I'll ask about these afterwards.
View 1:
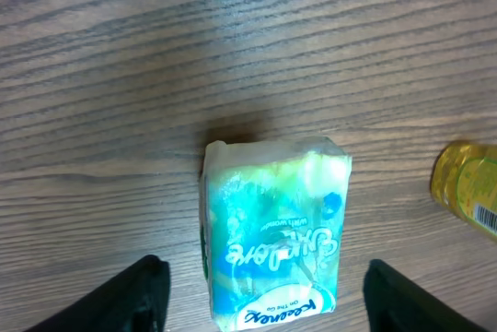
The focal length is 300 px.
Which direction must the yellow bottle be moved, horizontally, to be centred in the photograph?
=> left
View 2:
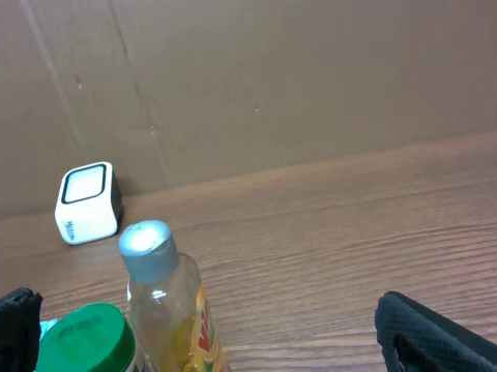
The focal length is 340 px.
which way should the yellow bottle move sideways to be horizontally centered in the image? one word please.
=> right
